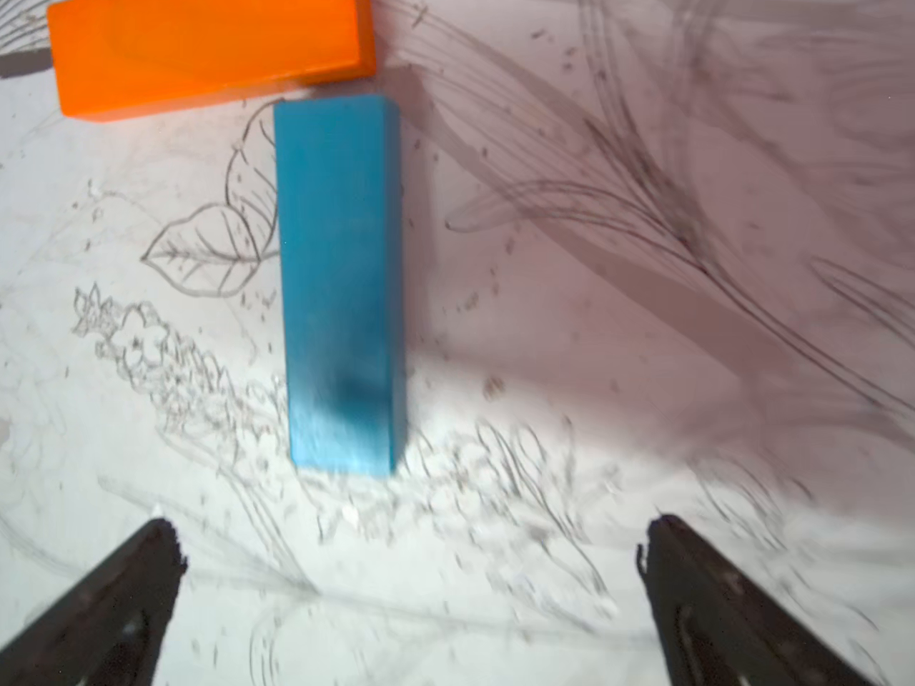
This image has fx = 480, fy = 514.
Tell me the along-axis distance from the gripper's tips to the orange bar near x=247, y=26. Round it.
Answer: Approximately 7 centimeters.
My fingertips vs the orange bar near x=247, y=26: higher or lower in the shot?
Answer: Lower.
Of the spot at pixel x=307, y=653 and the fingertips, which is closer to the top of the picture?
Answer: The fingertips.
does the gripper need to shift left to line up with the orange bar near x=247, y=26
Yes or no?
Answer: Yes.
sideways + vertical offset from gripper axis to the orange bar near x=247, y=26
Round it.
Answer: 4 centimeters to the left; 9 centimeters up.
